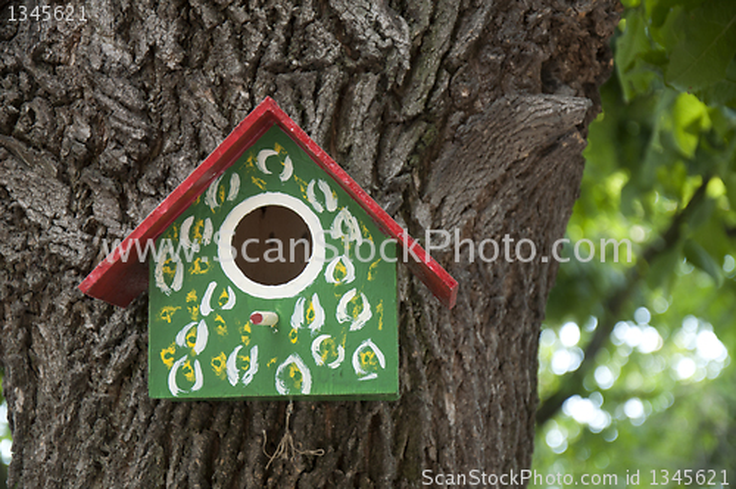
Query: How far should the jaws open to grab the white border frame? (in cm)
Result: 7 cm
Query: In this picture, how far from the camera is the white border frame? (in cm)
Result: 51 cm
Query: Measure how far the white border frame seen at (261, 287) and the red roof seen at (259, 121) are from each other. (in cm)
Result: 10 cm
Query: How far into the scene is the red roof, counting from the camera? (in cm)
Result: 50 cm
